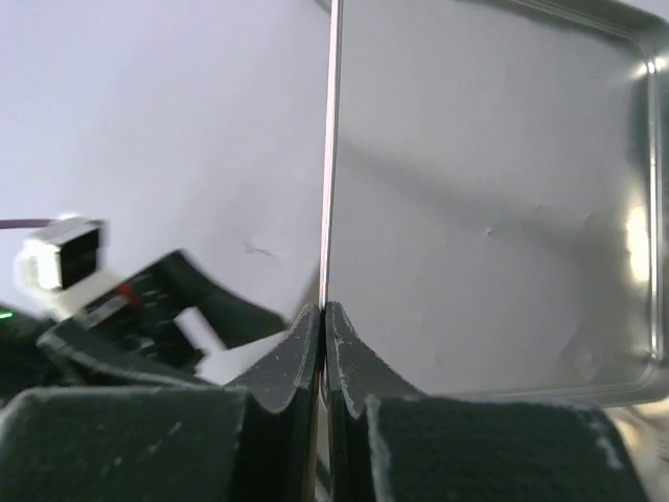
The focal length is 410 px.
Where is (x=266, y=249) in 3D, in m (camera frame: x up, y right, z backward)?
(0.011, -0.139, -0.833)

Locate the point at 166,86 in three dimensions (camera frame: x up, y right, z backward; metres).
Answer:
(0.267, -0.266, -0.645)

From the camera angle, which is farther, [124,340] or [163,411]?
[124,340]

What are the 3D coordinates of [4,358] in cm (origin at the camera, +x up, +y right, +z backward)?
(-7.7, -24.4, -30.0)

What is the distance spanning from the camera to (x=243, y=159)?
74.7 centimetres

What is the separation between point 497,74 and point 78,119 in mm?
641

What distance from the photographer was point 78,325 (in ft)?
0.885

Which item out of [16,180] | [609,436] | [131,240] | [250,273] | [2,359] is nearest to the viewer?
[609,436]

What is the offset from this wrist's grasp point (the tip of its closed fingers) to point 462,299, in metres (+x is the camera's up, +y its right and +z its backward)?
(0.003, 0.052, -0.006)

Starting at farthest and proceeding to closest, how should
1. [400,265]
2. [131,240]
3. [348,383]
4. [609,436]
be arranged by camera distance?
[131,240] > [400,265] > [348,383] > [609,436]

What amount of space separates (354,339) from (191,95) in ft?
2.215

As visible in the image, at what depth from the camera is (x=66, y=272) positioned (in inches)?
11.39

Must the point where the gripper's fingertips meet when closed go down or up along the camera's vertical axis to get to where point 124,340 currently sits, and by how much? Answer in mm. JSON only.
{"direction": "down", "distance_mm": 45}

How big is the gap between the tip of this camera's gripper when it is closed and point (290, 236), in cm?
71.0

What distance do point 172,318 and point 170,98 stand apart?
0.452 meters

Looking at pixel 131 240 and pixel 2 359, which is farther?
pixel 131 240

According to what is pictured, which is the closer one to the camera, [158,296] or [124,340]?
[124,340]

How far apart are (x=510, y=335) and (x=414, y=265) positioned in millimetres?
50

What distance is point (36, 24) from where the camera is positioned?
21.29 inches

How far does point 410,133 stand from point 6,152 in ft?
2.150

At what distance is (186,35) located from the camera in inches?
24.96

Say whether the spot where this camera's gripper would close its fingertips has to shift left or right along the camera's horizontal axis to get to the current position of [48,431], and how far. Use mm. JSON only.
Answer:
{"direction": "left", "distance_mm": 18}

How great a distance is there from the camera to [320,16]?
2.382 ft

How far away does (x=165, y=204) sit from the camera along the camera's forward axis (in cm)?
70.6

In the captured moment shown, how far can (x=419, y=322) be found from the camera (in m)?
0.152

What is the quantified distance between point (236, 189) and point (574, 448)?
0.769 m

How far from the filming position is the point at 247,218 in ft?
2.589
